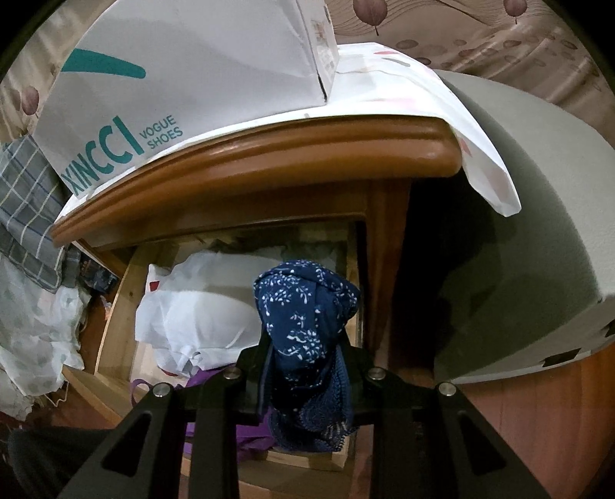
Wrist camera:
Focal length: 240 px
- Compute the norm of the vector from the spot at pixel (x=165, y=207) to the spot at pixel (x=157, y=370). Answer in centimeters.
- 28.4 centimeters or so.
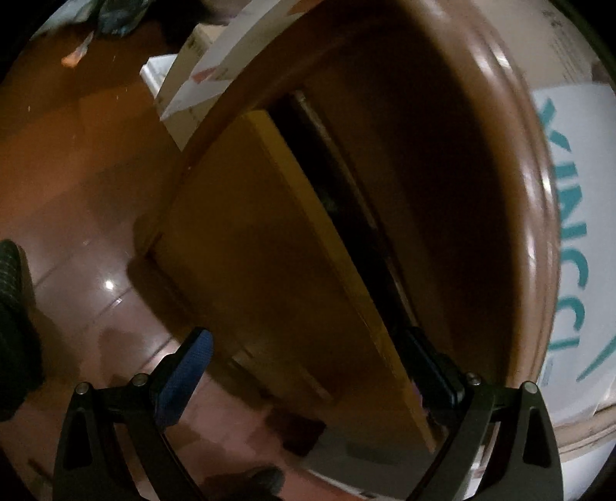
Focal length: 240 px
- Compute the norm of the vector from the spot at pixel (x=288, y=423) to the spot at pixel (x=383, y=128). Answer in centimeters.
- 61.7 centimeters or so.
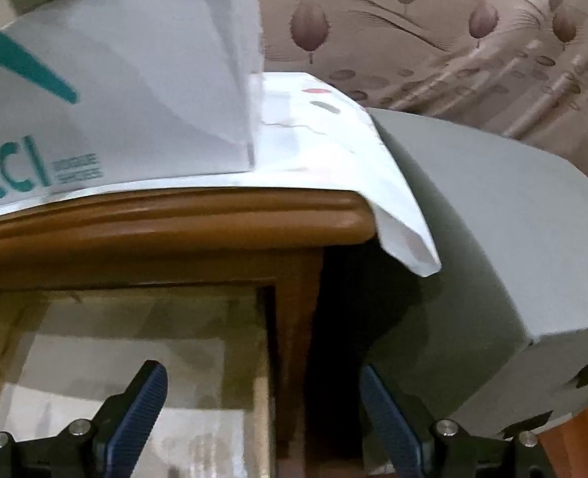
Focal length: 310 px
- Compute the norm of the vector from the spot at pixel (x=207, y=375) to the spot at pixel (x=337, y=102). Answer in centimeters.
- 31.8 centimeters or so.
